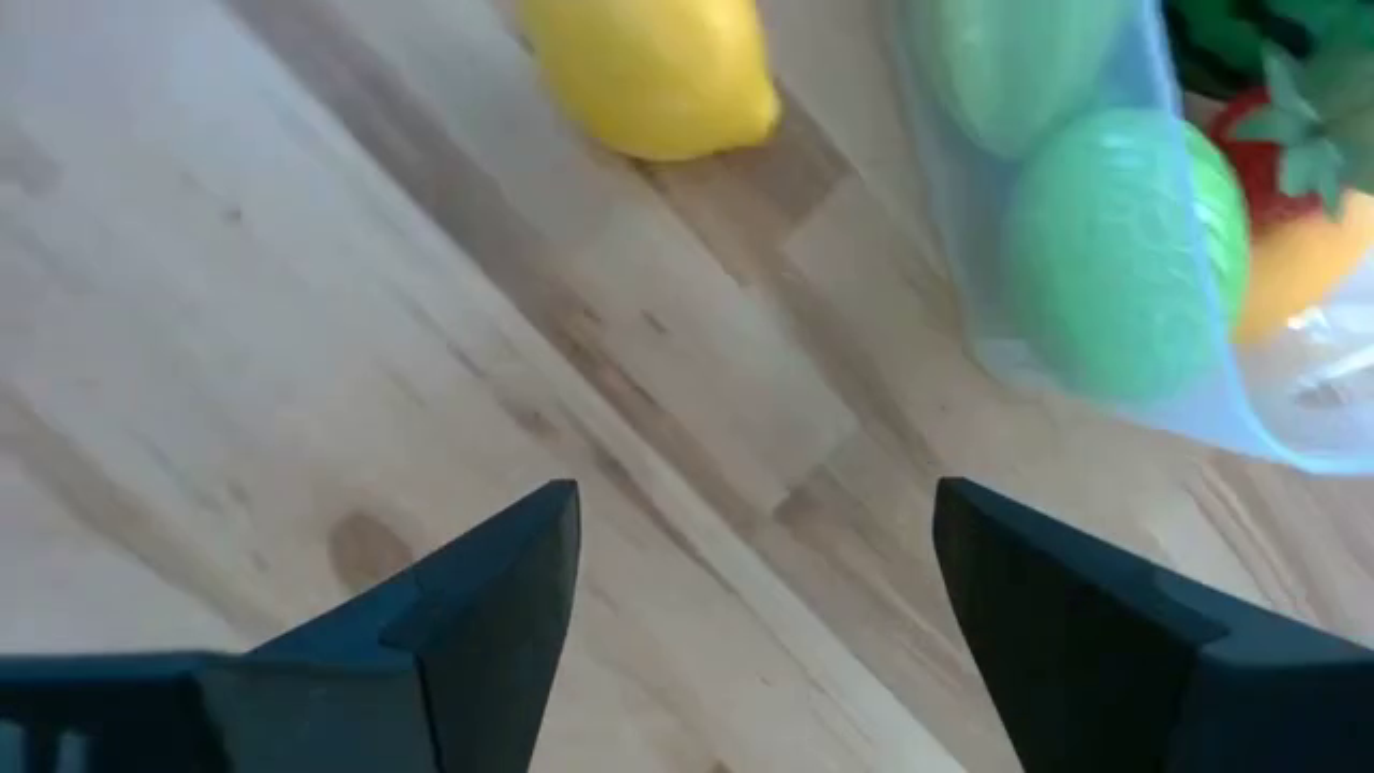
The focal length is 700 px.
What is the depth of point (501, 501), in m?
0.17
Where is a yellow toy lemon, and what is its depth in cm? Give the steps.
Location: (651, 63)
Endpoints: (546, 80), (769, 80)
Apparent span = 769 − 546 = 223 px
Actual span ≈ 4.8 cm
Distance from the camera = focal length × actual span / apparent span = 700 × 4.8 / 223 = 15.1 cm
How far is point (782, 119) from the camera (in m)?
0.18
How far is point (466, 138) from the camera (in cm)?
16.3
